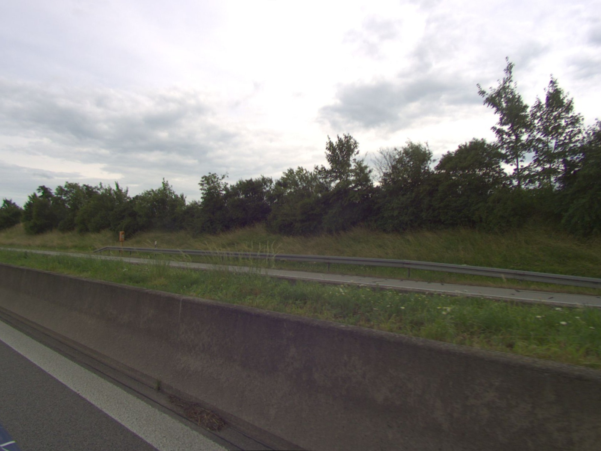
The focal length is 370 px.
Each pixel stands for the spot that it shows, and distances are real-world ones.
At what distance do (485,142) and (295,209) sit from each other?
533 inches

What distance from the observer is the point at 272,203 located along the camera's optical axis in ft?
101

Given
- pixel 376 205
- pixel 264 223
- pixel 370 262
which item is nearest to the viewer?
pixel 370 262

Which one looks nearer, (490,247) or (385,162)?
(490,247)

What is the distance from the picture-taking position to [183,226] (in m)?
35.7

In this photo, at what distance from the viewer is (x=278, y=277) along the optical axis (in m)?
15.7

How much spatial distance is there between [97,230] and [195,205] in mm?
19649

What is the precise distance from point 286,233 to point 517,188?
14.5 m

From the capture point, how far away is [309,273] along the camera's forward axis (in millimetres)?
18307

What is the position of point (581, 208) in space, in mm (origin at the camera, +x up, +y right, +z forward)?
(706, 12008, 16969)

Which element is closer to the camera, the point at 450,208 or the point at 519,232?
the point at 519,232

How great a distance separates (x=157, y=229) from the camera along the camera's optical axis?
127 ft

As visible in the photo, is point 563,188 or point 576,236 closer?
point 576,236

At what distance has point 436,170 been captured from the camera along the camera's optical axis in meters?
22.3

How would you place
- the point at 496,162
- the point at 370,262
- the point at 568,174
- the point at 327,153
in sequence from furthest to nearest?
the point at 327,153, the point at 496,162, the point at 568,174, the point at 370,262

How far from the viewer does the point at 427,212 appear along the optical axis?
2217 cm

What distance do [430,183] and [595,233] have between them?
780 centimetres

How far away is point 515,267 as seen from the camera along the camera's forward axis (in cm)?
1681

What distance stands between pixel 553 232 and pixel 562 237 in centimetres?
67

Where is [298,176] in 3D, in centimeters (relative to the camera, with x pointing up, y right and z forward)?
(445, -19, 3496)

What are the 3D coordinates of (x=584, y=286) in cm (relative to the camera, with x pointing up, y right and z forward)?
(-187, 898, 1257)

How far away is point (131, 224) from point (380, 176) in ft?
96.3

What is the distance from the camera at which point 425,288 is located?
494 inches
